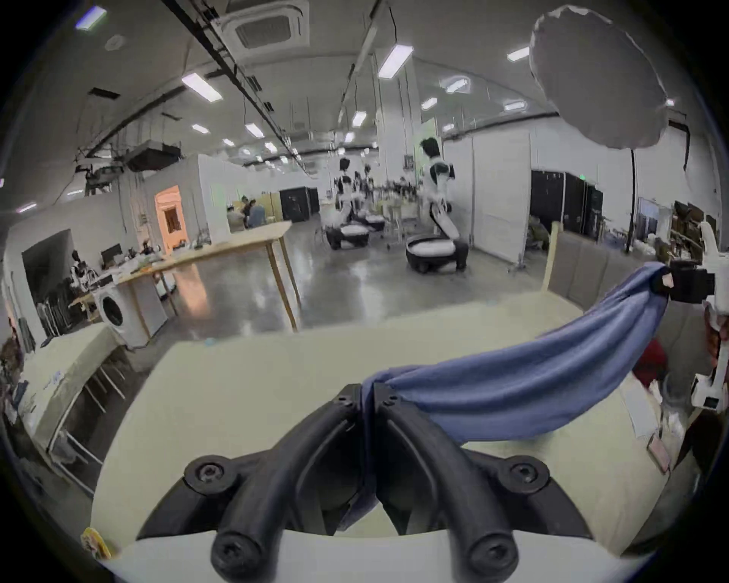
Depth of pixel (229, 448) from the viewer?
0.38m
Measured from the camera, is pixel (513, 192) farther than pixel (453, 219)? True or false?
False
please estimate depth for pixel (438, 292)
2.02m
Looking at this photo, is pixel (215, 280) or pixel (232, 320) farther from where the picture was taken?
Pixel (215, 280)
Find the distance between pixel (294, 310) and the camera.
1.97m
